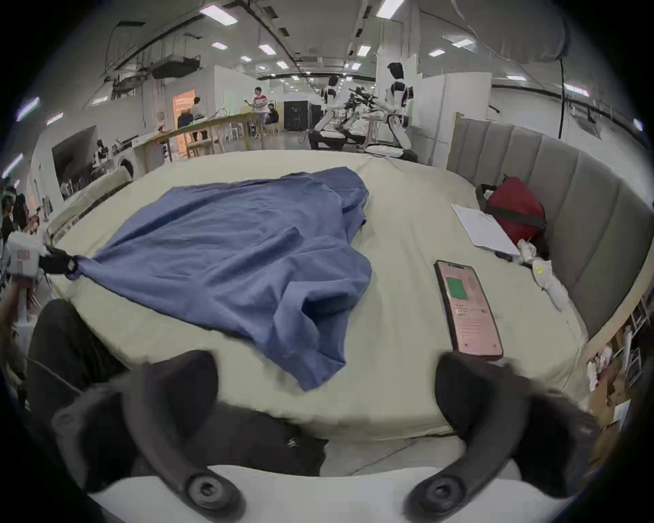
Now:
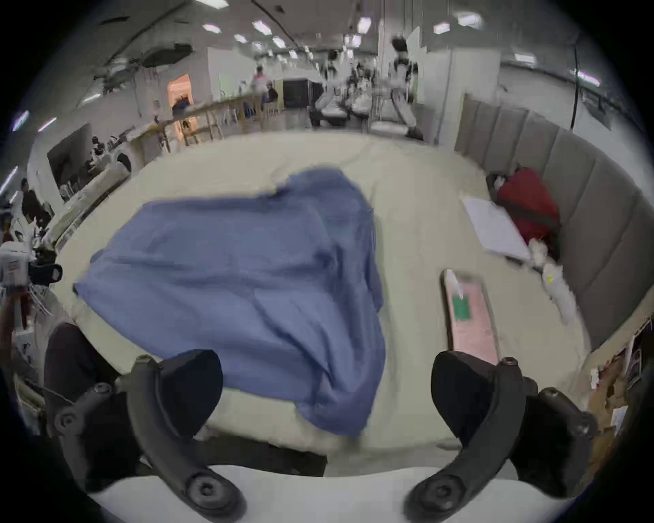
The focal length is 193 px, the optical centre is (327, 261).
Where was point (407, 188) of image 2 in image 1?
[401, 196]
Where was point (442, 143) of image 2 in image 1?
[435, 164]
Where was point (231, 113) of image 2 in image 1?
[232, 130]
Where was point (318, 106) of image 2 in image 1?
[317, 128]
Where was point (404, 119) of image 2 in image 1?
[399, 142]
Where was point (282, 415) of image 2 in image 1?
[280, 387]
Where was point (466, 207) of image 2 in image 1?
[456, 213]
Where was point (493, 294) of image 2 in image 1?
[486, 282]
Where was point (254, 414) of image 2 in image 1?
[253, 386]
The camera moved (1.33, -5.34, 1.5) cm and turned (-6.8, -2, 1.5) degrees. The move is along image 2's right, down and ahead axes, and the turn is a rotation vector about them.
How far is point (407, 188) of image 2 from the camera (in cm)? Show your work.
Match in image 1: (401, 196)
Lens distortion: too large to triangulate
Depth by eye ≈ 42.8 cm
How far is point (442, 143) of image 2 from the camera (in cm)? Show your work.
Match in image 1: (435, 164)
Lens distortion: too large to triangulate
Depth by eye ≈ 229.3 cm
